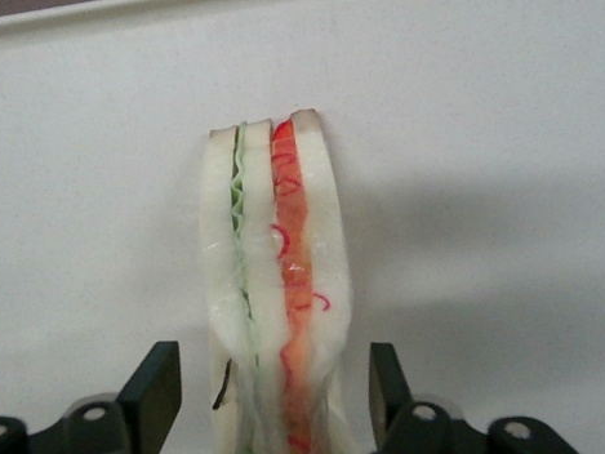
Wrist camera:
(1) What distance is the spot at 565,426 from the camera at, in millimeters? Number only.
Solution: 237
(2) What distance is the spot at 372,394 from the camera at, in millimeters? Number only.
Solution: 145
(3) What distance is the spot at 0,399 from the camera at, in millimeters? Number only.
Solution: 237
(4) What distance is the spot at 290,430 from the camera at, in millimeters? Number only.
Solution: 154
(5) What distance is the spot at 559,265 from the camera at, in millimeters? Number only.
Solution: 223
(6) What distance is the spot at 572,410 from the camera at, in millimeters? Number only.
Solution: 236
